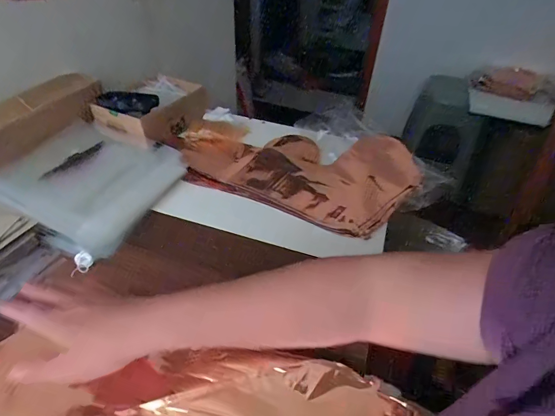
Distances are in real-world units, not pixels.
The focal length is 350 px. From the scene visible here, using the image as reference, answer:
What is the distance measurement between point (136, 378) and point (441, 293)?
300 millimetres

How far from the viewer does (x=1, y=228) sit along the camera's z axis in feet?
1.474

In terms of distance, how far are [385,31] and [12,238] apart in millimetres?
505

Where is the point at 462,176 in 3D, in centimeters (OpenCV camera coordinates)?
(30.7, -5.2, 58.6)

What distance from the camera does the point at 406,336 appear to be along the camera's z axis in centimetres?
31.1

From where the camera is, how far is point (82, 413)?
0.325 meters

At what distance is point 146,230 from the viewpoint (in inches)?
19.82

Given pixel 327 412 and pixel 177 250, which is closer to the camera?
pixel 327 412

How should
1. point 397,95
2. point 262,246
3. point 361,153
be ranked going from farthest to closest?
point 361,153 > point 397,95 > point 262,246

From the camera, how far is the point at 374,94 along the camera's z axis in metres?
0.577

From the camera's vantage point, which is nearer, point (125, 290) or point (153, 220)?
point (125, 290)

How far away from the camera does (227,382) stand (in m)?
0.349

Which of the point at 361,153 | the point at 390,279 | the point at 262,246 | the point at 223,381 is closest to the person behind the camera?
the point at 390,279

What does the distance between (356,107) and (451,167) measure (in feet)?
0.648

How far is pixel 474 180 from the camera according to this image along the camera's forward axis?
1.891 ft

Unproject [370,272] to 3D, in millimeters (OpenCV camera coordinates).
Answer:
(84, 58, 320)

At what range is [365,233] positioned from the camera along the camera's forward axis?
1.741 ft

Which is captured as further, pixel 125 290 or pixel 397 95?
pixel 397 95

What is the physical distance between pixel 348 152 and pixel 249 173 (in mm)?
186

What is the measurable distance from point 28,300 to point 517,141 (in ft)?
2.156

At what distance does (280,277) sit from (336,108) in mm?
436

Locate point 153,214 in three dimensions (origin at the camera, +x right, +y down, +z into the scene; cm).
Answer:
(-18.4, 1.0, 52.9)

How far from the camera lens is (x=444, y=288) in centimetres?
29.8
